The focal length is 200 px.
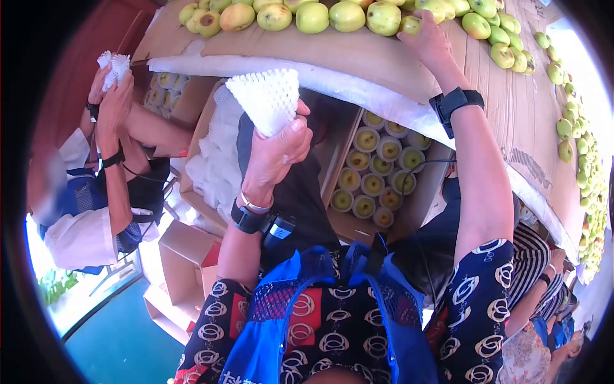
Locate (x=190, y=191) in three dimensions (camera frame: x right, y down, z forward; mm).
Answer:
(-457, -24, 549)

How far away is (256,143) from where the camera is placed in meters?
0.211

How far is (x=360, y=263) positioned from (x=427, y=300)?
0.589 feet

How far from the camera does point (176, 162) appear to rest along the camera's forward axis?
794 millimetres

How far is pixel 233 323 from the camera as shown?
21.2 centimetres

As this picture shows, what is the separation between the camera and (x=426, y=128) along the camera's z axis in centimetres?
29.3

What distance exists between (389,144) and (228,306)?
23.36 inches

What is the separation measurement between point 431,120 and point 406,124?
47mm

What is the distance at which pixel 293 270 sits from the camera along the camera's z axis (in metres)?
0.273

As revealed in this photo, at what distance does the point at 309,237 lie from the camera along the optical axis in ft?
1.093

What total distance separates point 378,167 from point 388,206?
0.142 meters

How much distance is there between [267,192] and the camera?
0.264 metres

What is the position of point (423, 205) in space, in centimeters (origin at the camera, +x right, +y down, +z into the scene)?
(28.5, 2.2, 52.0)

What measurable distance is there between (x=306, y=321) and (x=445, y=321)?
6.67 inches

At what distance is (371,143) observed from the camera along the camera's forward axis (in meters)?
0.592

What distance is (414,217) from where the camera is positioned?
1.818 feet

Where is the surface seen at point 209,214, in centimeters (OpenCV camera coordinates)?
(-37.2, 5.0, 55.0)

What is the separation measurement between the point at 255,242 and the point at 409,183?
0.508 metres
